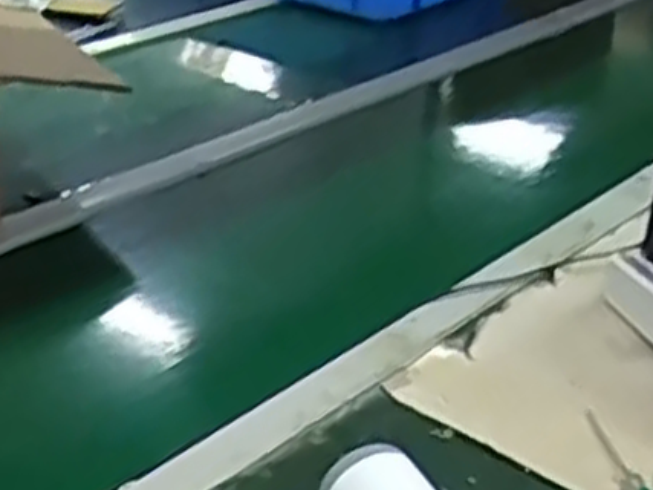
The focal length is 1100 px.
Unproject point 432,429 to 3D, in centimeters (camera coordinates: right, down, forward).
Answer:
(6.8, 12.0, 72.3)

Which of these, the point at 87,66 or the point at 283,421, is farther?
the point at 87,66

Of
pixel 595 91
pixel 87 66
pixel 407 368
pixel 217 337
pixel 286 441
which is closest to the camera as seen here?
pixel 286 441

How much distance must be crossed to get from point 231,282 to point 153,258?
0.644ft

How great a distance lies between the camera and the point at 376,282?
2.18 m

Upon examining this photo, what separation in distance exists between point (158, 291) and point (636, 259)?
1770mm

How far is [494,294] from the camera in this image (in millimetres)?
868

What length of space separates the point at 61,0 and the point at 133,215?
99.4 cm

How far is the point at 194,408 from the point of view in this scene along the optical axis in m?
2.60

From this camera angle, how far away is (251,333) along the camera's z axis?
2437 mm

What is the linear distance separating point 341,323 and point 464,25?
75.4 centimetres

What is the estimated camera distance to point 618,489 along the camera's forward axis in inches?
27.26

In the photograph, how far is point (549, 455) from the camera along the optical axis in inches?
28.23

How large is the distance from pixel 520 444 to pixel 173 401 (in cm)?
194.9

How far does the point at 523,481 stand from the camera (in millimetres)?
690

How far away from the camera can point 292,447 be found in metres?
0.69

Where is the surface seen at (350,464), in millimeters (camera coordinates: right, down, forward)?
(13, 121, 611)

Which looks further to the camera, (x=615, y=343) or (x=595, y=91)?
(x=595, y=91)

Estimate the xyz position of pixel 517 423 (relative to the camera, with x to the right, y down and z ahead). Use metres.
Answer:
(0.125, 0.118, 0.740)

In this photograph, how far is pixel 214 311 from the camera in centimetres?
246.7

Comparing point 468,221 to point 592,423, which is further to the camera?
point 468,221

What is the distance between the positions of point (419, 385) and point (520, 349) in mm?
98

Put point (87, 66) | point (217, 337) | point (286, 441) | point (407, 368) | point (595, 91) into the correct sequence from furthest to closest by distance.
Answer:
point (217, 337) > point (595, 91) > point (87, 66) > point (407, 368) > point (286, 441)
